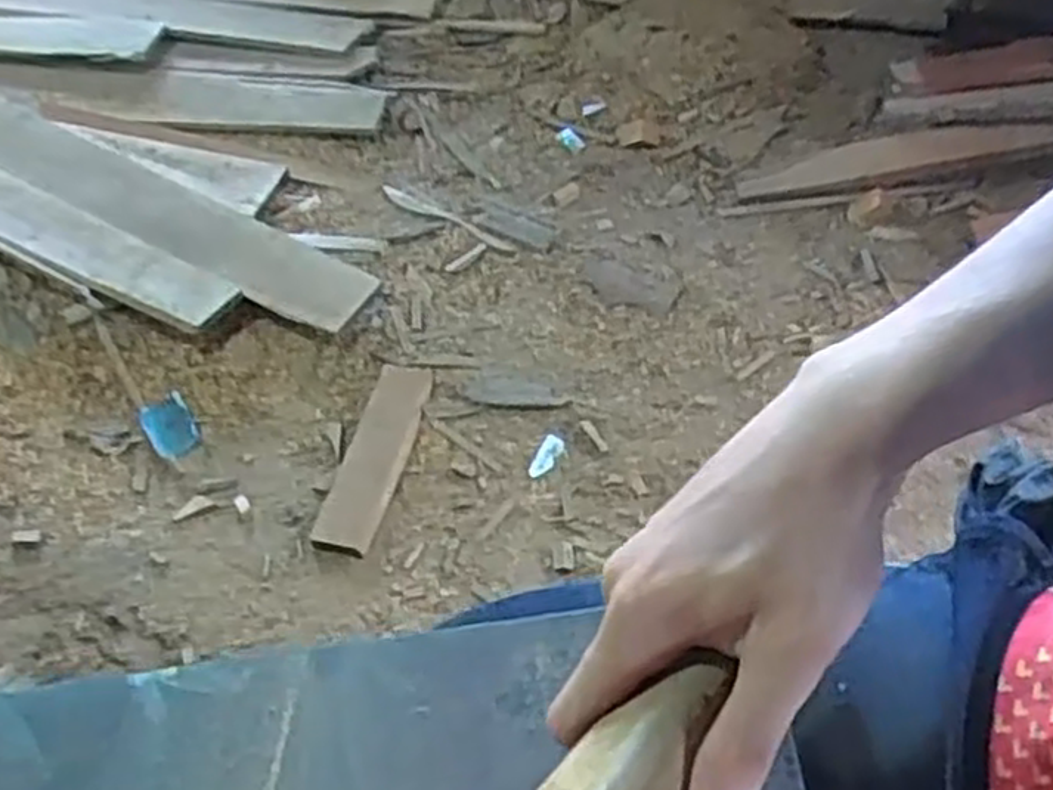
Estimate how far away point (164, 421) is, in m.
1.480
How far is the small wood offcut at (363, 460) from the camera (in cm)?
142.2
